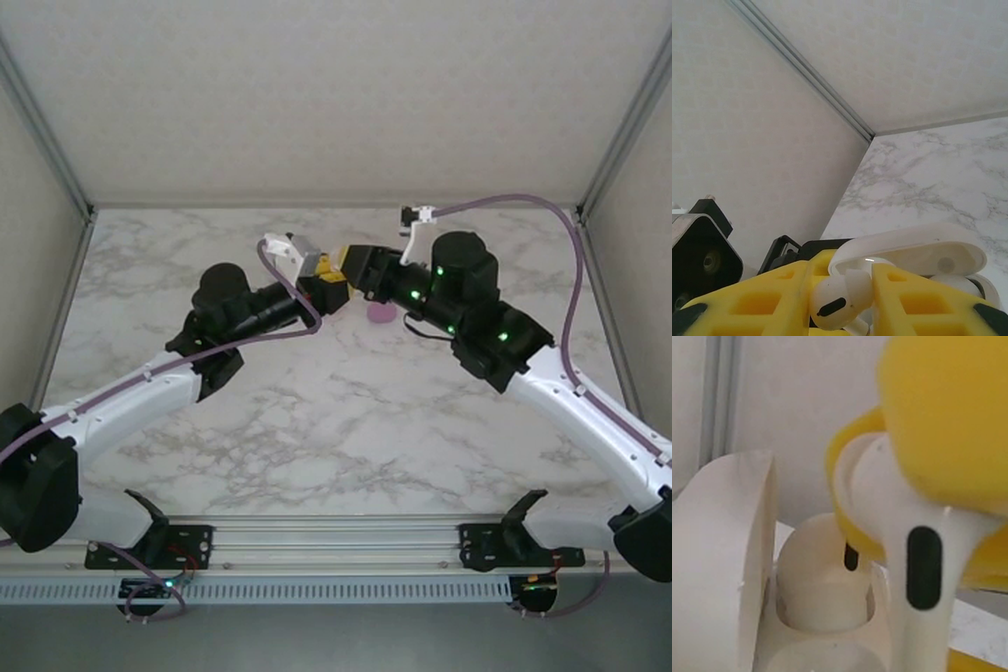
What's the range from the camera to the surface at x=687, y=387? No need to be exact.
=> 30 inches.
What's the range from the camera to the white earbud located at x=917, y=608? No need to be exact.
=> 2 inches.
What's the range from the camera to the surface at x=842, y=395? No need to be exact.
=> 29 inches.
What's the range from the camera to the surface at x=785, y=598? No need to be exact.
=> 3 inches.
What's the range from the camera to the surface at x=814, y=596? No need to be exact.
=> 3 inches.
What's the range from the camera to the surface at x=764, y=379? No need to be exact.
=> 31 inches.
